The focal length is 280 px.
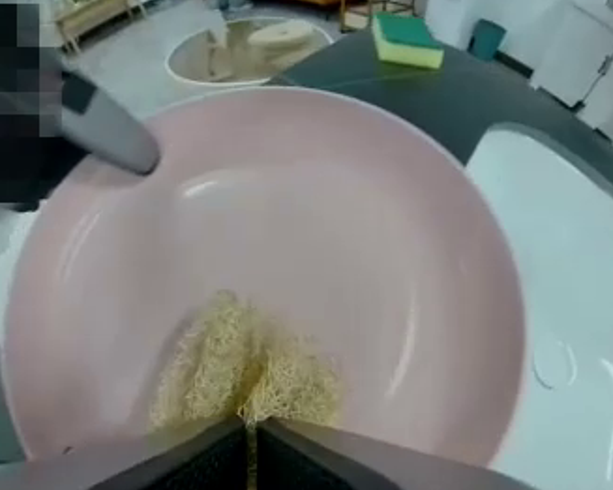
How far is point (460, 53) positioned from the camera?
0.295 meters

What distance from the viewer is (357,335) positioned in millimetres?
136

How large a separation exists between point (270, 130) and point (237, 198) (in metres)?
0.046

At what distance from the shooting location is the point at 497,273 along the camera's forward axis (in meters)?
0.134

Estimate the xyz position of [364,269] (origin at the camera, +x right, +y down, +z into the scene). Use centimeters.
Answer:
(3.0, 1.2, 14.9)

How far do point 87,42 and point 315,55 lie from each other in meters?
3.413

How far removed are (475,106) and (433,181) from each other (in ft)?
0.496

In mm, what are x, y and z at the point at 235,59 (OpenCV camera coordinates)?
(-227, -650, 890)

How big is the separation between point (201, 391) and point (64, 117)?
0.474ft

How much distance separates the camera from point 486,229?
14.1 centimetres

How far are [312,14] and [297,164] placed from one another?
271.7cm

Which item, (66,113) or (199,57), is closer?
(66,113)

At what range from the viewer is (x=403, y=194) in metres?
0.158

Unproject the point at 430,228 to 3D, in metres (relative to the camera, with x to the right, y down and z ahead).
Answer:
(0.067, -0.010, 0.152)

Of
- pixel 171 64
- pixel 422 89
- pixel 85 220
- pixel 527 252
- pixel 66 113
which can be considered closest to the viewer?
pixel 66 113

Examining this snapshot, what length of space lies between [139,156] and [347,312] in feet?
0.472

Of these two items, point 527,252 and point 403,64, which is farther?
point 403,64

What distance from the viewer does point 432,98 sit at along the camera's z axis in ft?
0.779

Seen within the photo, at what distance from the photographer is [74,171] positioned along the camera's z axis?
13.1cm

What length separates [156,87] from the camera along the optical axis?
1.571m

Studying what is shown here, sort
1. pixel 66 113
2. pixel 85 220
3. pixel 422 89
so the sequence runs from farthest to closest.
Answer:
pixel 422 89
pixel 85 220
pixel 66 113

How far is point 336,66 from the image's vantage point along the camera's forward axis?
258 millimetres
